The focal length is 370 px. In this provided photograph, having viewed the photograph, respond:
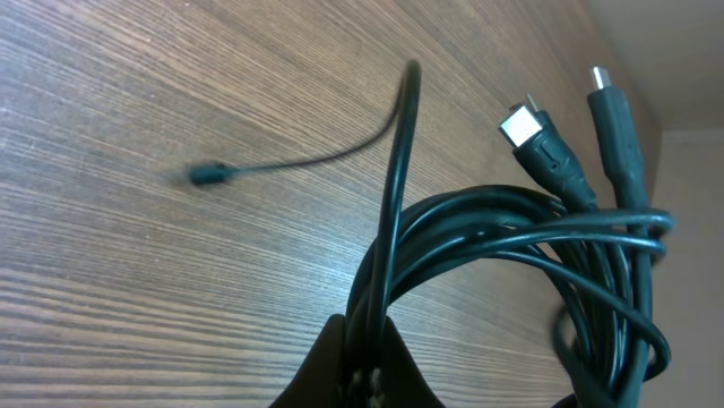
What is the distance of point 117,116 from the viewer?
0.661 feet

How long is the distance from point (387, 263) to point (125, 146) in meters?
0.19

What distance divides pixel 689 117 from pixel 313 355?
941 mm

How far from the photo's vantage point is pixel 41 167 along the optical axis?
0.18 m

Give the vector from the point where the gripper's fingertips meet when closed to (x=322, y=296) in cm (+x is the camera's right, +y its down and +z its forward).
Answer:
(-3.0, 3.8, 19.4)

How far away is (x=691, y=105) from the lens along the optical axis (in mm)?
685

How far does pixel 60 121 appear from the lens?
0.614 feet

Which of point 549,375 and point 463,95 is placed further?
point 549,375

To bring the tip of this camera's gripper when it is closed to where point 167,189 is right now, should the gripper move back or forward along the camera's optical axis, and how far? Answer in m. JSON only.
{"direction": "forward", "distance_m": 0.124}

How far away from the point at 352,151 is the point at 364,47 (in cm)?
8.6

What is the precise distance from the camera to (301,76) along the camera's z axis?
0.27m

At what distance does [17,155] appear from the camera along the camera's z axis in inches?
7.01

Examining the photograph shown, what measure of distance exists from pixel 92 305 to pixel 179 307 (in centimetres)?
4.5

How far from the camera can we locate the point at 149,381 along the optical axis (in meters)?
0.22

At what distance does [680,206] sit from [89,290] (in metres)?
0.95

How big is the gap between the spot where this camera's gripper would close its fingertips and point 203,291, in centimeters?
17.4

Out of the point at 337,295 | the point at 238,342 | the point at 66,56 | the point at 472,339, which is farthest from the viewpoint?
the point at 472,339

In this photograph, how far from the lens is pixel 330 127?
28.5cm

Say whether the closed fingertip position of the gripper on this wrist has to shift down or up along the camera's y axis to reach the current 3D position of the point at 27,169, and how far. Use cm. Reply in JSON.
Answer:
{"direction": "up", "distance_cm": 5.1}

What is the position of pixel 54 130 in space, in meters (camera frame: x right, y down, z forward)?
(-0.158, -0.038, 0.186)

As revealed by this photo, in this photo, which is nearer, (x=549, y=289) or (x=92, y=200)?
(x=92, y=200)

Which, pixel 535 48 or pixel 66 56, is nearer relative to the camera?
pixel 66 56

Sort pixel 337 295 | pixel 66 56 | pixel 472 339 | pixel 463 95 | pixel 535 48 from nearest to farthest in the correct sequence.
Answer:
pixel 66 56 → pixel 337 295 → pixel 463 95 → pixel 472 339 → pixel 535 48

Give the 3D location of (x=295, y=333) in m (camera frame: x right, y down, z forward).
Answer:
(-0.051, 0.097, 0.276)

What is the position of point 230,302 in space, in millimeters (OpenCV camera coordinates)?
(-89, 65, 245)

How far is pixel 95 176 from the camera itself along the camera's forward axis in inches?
7.76

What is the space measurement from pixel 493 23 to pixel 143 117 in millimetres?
366
